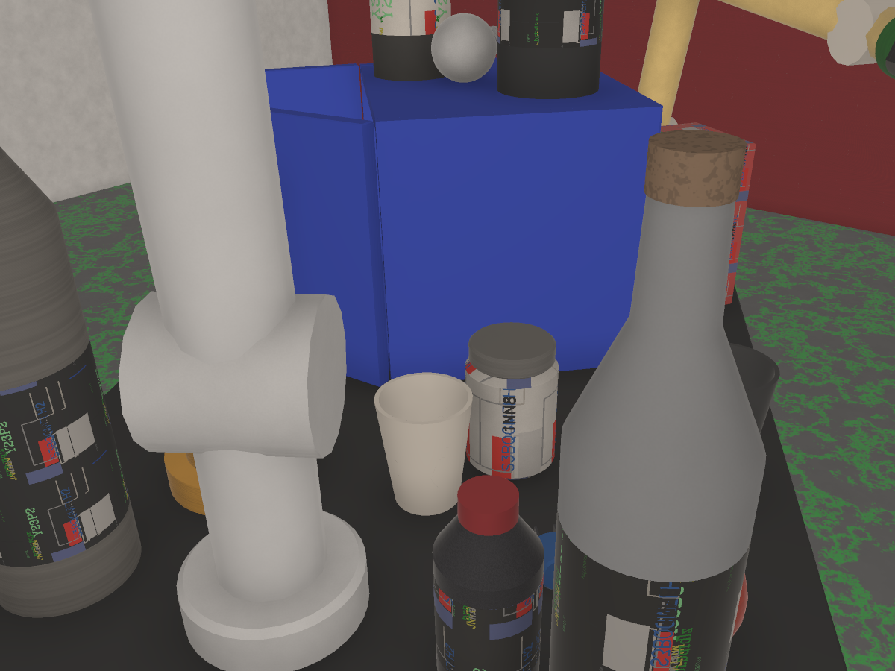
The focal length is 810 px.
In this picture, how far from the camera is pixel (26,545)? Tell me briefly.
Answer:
It's about 459 millimeters away.
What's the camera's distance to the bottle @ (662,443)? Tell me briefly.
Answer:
About 278 millimeters from the camera.
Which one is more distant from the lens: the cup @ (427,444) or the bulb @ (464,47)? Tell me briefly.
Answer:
The more distant is the bulb.
